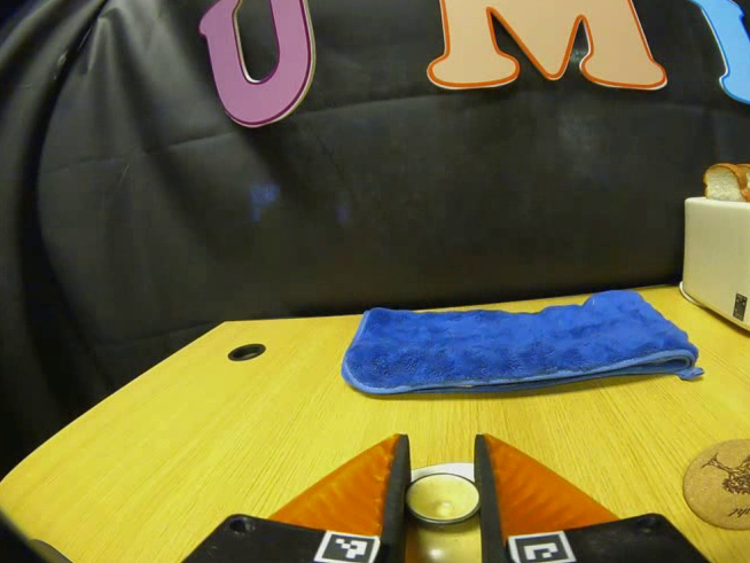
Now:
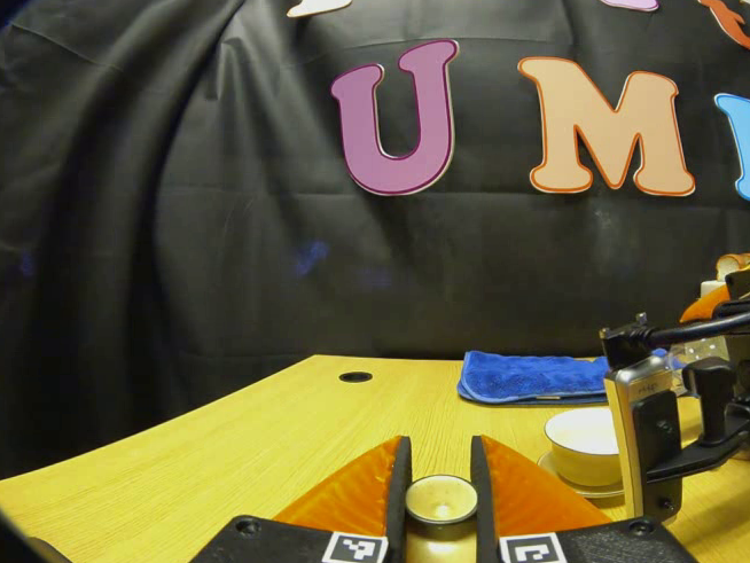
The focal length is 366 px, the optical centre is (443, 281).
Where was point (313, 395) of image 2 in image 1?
[195, 382]
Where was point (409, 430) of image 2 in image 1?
[258, 440]
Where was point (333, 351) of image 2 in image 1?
[241, 316]
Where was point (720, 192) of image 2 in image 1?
[701, 88]
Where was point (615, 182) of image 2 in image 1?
[552, 72]
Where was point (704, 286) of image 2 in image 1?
[689, 204]
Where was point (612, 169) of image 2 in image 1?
[548, 55]
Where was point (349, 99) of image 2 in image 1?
[213, 32]
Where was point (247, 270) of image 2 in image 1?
[134, 242]
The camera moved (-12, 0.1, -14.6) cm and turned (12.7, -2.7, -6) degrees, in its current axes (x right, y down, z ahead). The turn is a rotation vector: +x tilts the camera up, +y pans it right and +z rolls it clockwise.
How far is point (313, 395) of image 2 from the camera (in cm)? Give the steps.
Match in image 1: (195, 382)
Lens distortion: too large to triangulate
Estimated depth ≈ 46.7 cm
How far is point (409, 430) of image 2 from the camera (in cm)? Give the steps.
Match in image 1: (258, 440)
Lens distortion: too large to triangulate
Estimated depth ≈ 36.0 cm
